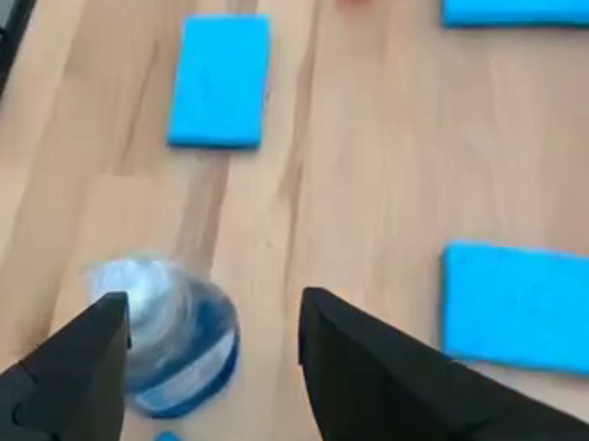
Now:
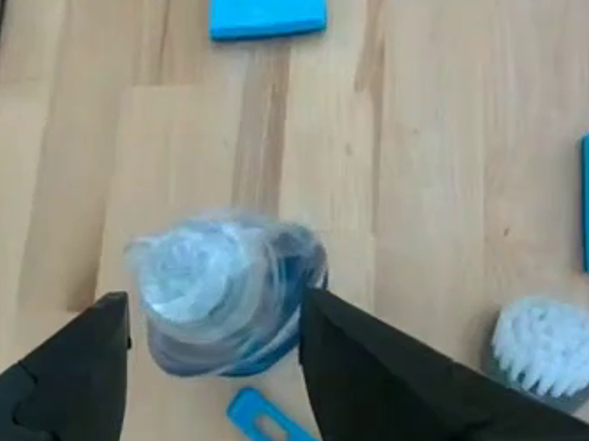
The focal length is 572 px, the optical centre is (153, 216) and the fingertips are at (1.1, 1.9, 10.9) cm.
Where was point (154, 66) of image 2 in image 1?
[119, 160]
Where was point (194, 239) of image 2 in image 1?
[131, 265]
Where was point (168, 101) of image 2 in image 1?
[127, 189]
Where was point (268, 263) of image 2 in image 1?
[183, 298]
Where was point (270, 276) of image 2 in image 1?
[184, 311]
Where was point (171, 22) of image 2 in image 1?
[137, 127]
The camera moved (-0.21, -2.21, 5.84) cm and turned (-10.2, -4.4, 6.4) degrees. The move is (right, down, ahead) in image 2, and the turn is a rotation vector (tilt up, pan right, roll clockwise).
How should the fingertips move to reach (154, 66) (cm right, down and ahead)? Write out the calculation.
In image 1: (119, 160)
Lens distortion: small, but there's too little parallax to triangulate reliably
Depth by eye ~ 33.0 cm
Right of the camera = (x - centre x) * depth / focal length = (154 - 153) * 33.0 / 572 = 0.1 cm
Down from the camera = (y - centre y) * depth / focal length = (66 - 216) * 33.0 / 572 = -8.7 cm
Offset = (right, down, depth) - fingertips = (0.1, -8.7, 33.0) - (1.1, 1.9, 10.9) = (-1.0, -10.6, 22.1) cm
Is that point where the fingertips would close? no
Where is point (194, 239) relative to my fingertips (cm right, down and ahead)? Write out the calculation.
In image 1: (131, 265)
Lens distortion: small
With the camera's turn undone = (131, 265) rotated by (10.2, 4.4, -6.4) degrees = (175, 163)
Parallax in y = 163 - 239 = -76 px
Pixels from centre = 163 - 216 = -53 px
Depth = (focal length * move down - pixels from centre * move ahead) / parallax = (572 * (-2.21) - (-53) * 5.84) / (-76) = (-1264.12 - (-309.52)) / (-76) = -954.6 / (-76) = 12.6 cm
Right of the camera = (x - centre x) * depth / focal length = (194 - 153) * 12.6 / 572 = 0.9 cm
Down from the camera = (y - centre y) * depth / focal length = (239 - 216) * 12.6 / 572 = 0.5 cm
Offset = (right, down, depth) - fingertips = (0.9, 0.5, 12.6) - (1.1, 1.9, 10.9) = (-0.2, -1.4, 1.7) cm
Is that point where the fingertips would close? no
